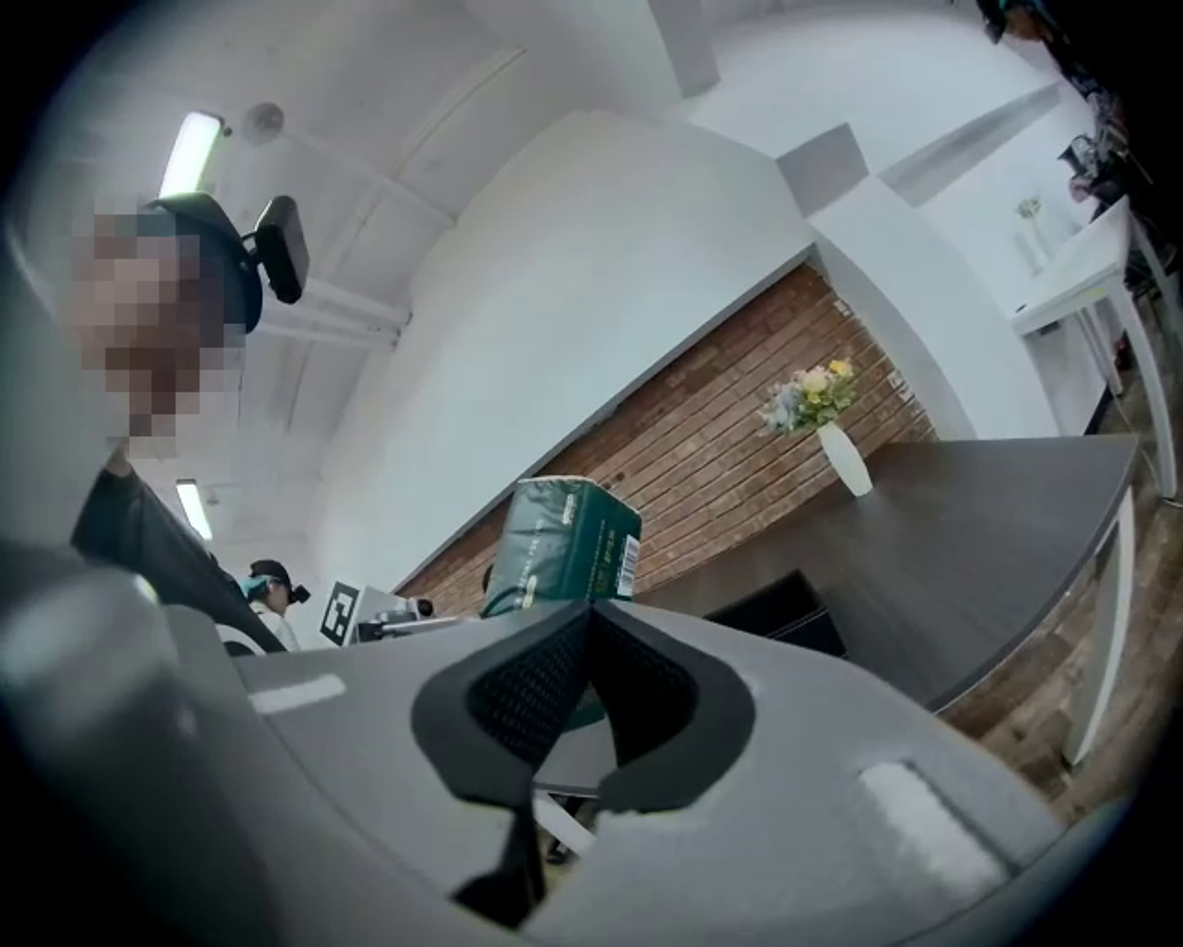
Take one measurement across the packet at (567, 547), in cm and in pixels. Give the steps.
Physical size: about 9.6 cm
Opposite edges: (498, 547), (638, 547)
Apparent size = 638 - 498 = 140 px
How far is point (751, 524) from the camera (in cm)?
89.1
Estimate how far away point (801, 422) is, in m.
0.625
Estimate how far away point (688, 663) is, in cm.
6.4
